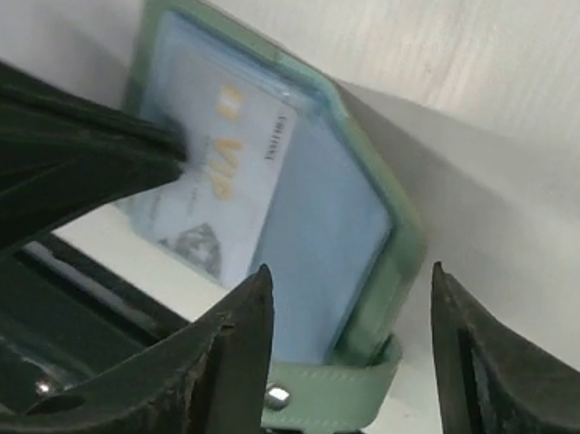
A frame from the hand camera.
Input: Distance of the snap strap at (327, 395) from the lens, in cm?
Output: ~18.0 cm
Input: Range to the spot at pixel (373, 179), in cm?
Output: ~17.8 cm
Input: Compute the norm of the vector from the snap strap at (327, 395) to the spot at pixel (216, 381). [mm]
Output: ~90 mm
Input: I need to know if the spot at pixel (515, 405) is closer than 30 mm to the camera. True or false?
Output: false
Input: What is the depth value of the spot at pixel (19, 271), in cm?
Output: ~35.9 cm
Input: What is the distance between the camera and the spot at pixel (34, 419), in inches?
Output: ~2.7 in
